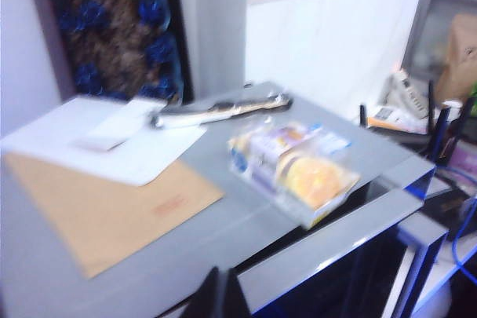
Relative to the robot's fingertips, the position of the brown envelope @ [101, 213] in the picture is higher.
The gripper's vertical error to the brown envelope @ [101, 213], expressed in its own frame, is 15.9 cm down.
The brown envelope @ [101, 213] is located 29.2 cm from the end effector's fingertips.
